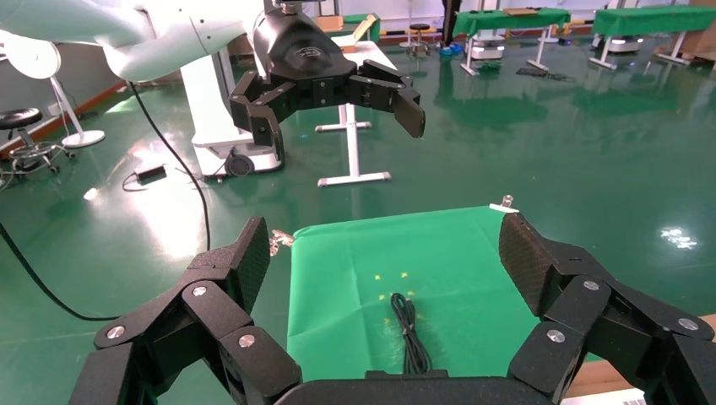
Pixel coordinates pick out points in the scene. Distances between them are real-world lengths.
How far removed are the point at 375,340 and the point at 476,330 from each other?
189 mm

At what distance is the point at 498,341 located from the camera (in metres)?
0.657

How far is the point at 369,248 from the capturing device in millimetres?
873

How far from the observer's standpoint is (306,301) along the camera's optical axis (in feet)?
2.430

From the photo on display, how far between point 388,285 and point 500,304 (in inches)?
8.83

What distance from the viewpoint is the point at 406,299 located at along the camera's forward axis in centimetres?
73.0

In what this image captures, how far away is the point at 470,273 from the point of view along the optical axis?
31.58 inches

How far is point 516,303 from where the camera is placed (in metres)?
0.731

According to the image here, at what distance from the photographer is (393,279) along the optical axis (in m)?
0.788

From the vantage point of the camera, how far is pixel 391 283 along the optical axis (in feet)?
2.565

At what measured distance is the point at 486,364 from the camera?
0.620 m

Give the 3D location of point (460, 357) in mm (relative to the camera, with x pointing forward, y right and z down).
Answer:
(635, 173, 261)

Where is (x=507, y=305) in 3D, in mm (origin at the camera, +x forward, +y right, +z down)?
(724, 289, 194)

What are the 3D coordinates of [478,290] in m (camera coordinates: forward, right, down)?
(0.760, 0.244, 0.174)
